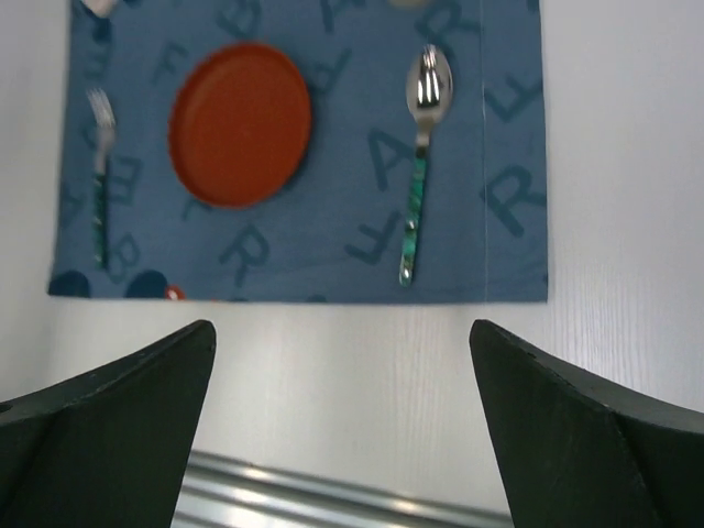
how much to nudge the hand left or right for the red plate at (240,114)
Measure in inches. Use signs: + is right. -4.6
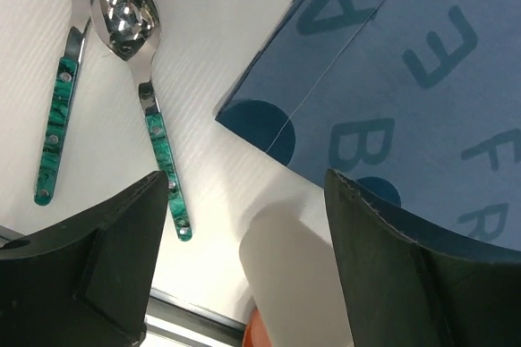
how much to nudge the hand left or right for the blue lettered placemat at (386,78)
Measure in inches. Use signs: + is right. 4.3
